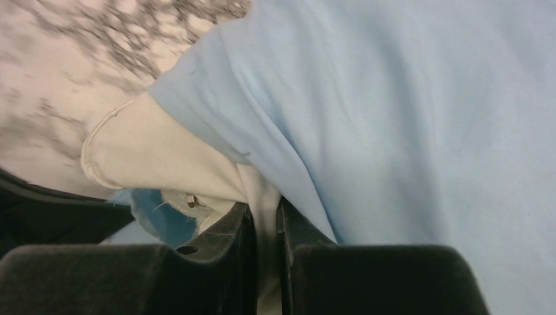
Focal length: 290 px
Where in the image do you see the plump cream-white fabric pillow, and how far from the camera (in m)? column 151, row 151, 0.148 m
